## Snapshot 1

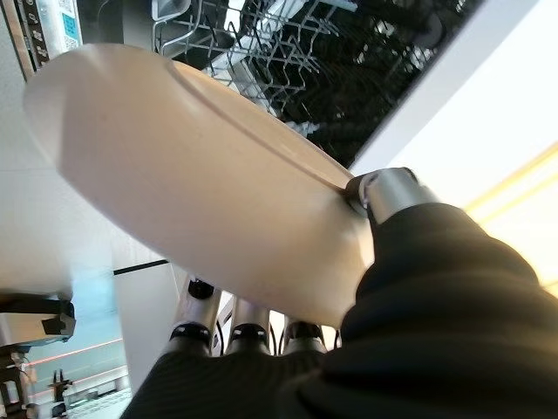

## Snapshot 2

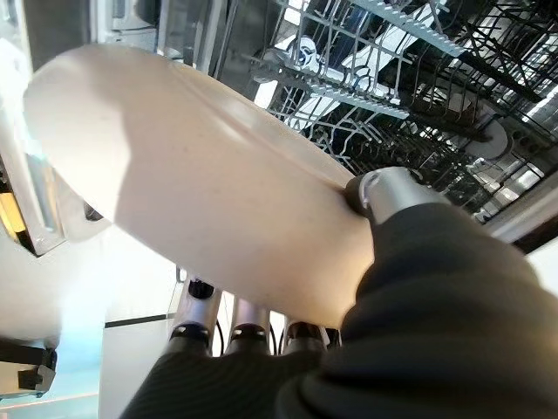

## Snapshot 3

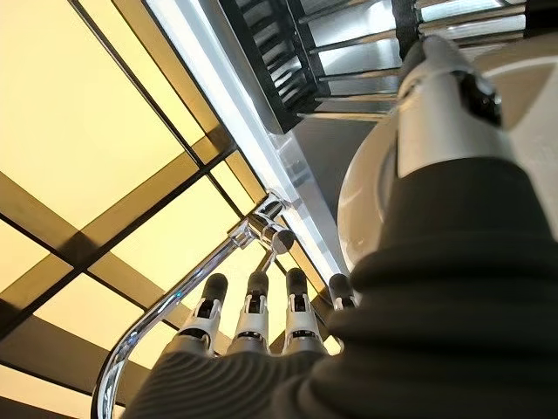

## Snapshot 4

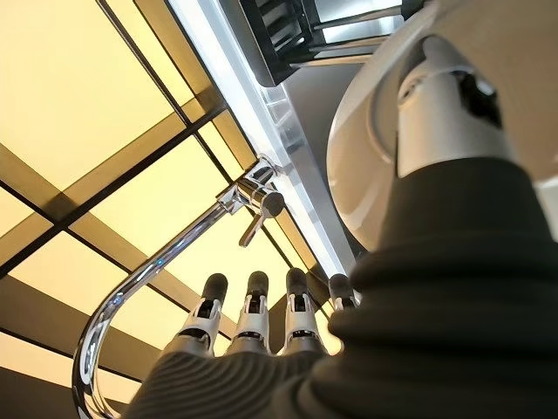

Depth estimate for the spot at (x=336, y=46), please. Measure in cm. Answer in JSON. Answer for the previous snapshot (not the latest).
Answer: {"value_cm": 27.8}
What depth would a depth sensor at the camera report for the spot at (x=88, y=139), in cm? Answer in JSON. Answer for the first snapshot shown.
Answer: {"value_cm": 7.7}
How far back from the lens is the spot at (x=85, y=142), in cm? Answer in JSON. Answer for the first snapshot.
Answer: {"value_cm": 7.7}
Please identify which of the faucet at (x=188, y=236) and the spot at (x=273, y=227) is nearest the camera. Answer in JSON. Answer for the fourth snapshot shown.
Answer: {"value": "faucet at (x=188, y=236)"}
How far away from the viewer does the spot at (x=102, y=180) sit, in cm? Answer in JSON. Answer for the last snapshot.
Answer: {"value_cm": 36.9}
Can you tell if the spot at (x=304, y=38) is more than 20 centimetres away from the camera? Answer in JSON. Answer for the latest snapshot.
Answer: {"value": true}
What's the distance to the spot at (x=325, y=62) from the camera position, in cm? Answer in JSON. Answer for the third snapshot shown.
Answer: {"value_cm": 29.7}
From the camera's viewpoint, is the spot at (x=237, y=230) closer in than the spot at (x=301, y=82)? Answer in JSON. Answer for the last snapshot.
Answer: {"value": false}
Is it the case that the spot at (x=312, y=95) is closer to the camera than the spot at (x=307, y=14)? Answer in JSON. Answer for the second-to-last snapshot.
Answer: {"value": false}
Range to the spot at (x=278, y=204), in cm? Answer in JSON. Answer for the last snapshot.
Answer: {"value_cm": 35.0}
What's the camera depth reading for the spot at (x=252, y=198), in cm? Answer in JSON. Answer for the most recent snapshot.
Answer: {"value_cm": 35.0}
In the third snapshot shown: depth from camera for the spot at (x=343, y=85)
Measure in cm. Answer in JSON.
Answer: {"value_cm": 29.0}
